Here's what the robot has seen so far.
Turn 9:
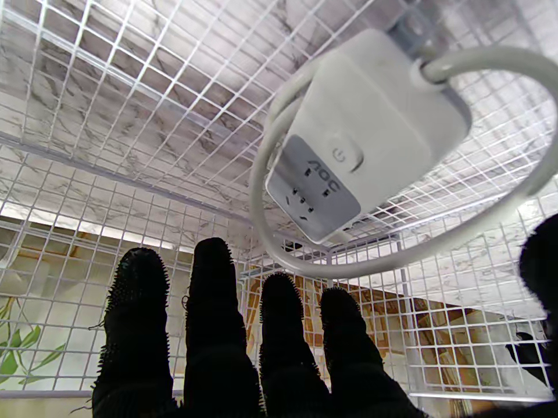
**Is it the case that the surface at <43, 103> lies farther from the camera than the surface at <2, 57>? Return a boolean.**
True

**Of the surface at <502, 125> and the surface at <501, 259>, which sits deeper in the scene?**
The surface at <501, 259>

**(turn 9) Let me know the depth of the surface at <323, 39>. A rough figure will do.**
0.15 meters

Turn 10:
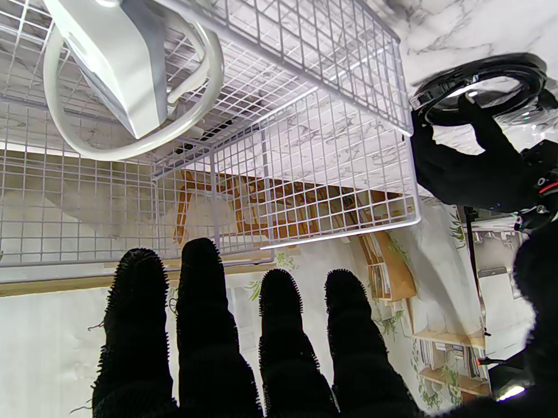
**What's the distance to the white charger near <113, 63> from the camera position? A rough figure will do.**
0.13 meters

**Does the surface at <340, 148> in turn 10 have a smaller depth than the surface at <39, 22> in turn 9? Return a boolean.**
False

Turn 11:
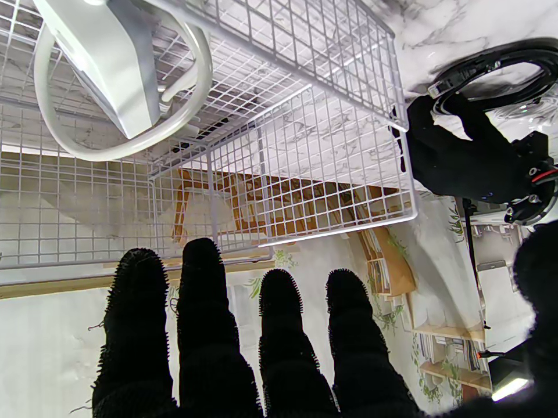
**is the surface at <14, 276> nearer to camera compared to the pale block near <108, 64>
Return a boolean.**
False

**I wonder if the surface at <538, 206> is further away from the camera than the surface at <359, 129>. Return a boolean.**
False

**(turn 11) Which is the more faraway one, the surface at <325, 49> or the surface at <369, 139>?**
The surface at <369, 139>

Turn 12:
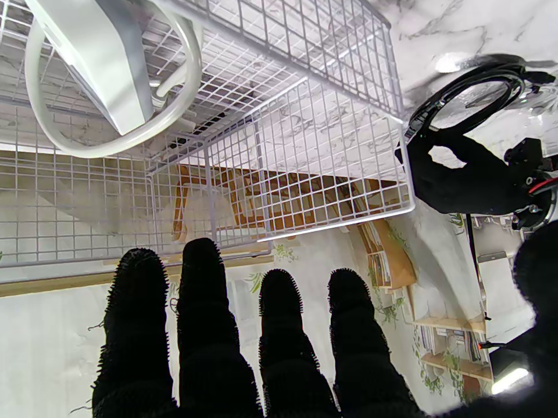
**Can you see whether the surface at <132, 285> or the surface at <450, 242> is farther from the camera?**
The surface at <450, 242>

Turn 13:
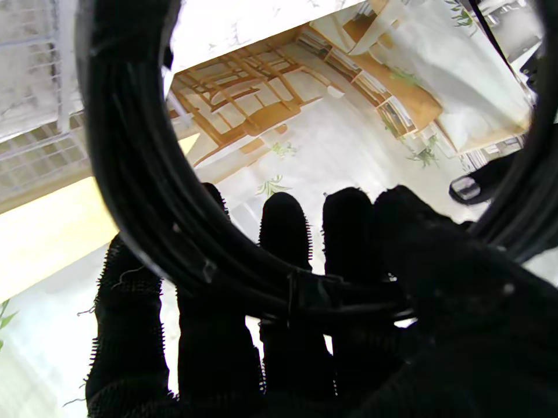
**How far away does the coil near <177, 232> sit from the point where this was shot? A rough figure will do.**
0.08 meters

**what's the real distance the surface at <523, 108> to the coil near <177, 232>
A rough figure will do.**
1.45 meters

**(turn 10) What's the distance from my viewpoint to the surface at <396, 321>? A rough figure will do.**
1.07 meters

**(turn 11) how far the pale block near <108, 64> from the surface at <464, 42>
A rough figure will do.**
0.29 meters

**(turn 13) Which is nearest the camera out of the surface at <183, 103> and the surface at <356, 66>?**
The surface at <183, 103>

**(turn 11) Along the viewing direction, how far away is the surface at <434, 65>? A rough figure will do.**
0.31 meters

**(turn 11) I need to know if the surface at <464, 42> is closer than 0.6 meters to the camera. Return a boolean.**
True

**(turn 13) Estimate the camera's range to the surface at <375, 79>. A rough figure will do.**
1.00 meters

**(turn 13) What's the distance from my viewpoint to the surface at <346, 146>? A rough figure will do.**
0.84 meters

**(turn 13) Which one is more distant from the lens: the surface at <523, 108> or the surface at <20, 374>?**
The surface at <523, 108>

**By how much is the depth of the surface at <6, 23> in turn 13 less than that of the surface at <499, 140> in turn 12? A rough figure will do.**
0.32 meters

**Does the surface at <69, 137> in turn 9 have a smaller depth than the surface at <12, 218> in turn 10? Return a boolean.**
True

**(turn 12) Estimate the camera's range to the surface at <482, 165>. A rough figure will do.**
0.35 meters

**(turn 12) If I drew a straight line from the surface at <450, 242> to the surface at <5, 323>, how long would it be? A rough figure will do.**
1.44 meters

